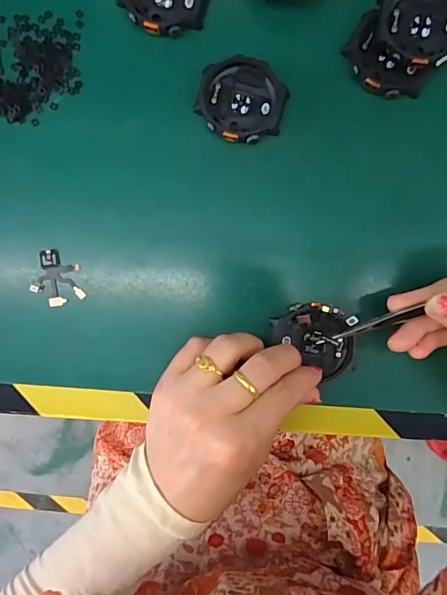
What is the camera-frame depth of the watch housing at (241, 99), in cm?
26.1
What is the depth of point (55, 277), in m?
0.263
